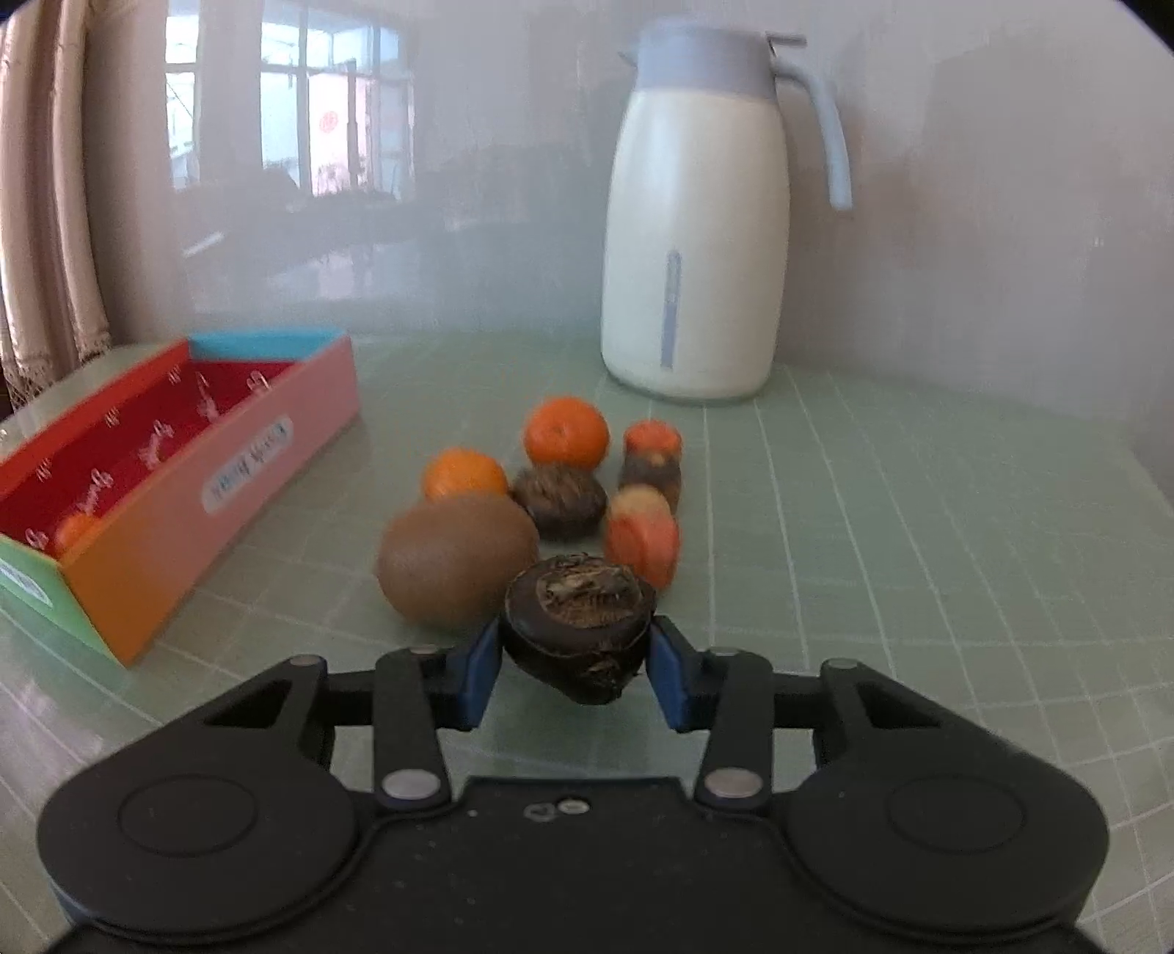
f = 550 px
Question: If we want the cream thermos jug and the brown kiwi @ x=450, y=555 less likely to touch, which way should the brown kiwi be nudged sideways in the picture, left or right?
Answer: left

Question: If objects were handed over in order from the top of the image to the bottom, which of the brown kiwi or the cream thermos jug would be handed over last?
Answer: the brown kiwi

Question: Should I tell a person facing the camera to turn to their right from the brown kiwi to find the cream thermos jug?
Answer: no

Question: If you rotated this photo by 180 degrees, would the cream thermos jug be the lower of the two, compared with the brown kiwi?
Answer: yes

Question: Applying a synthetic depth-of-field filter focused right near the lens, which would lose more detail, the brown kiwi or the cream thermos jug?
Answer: the cream thermos jug

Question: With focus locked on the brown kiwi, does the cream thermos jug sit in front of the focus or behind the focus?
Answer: behind the focus

